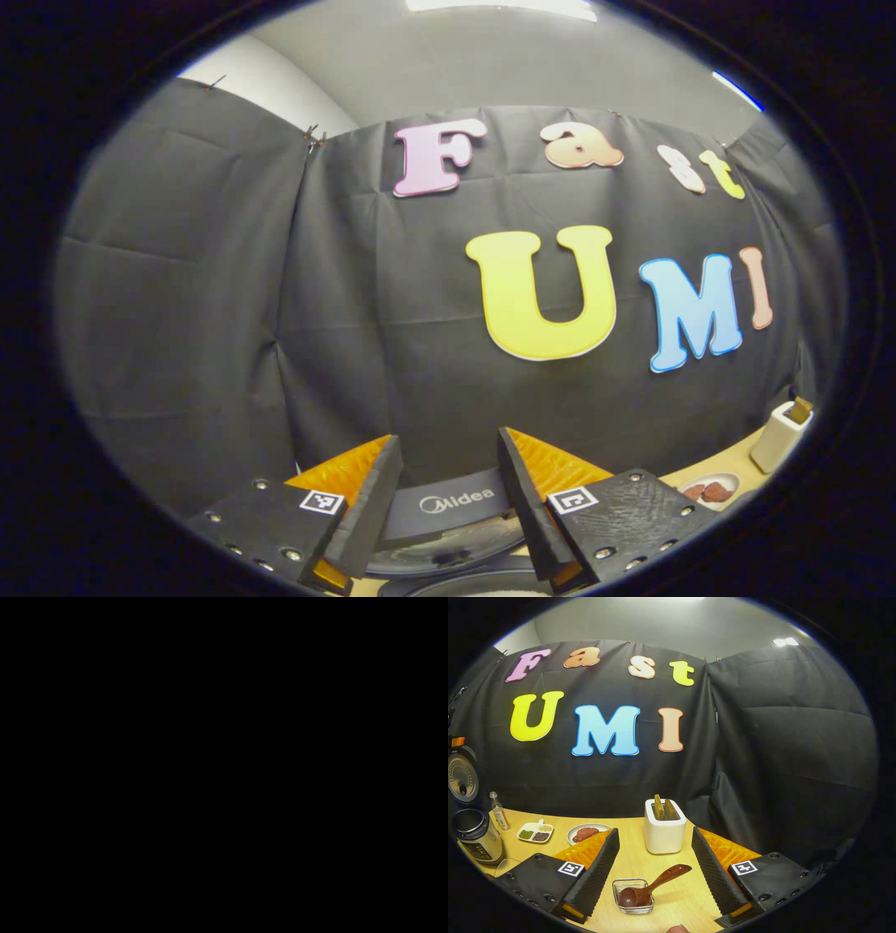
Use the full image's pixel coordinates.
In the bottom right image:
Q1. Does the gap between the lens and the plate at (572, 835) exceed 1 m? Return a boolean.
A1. False

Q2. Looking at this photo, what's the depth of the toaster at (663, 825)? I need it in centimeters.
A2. About 40.3 cm.

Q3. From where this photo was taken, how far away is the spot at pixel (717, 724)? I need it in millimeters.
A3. About 1004 mm.

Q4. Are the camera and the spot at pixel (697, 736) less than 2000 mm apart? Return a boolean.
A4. True

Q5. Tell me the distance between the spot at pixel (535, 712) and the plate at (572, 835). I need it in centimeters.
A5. About 75.3 cm.

